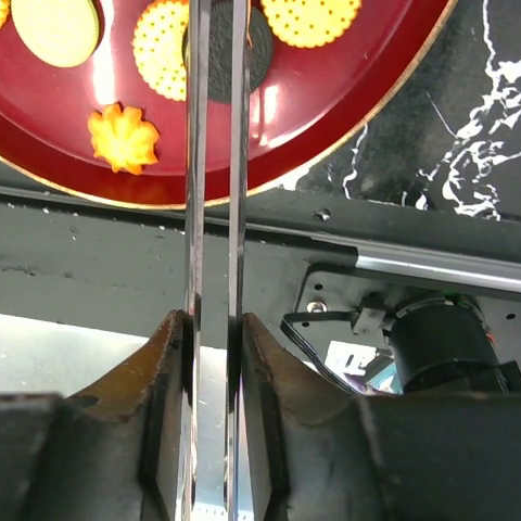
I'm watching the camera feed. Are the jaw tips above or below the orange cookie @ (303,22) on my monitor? The jaw tips appear below the orange cookie @ (303,22) in the picture.
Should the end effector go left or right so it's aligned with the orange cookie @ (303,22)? Confirmed: right.
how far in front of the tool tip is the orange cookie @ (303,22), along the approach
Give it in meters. That'd be 0.136 meters.
